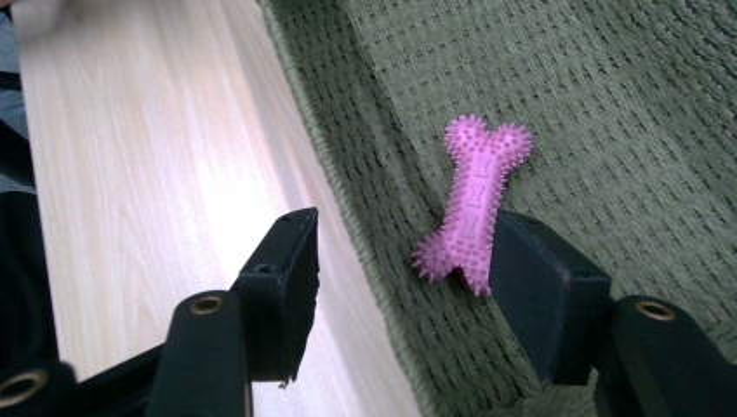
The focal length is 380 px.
please estimate depth for the spot at pixel (341, 33)
Use centimeters. Round it. Don't use digits.
Thirty-two centimetres
Is the camera more than 50 centimetres away from the spot at pixel (649, 21)? Return a boolean.
False
What's the depth to the spot at pixel (244, 113), in centimeters? Round it. Don't use digits.
Thirty-two centimetres
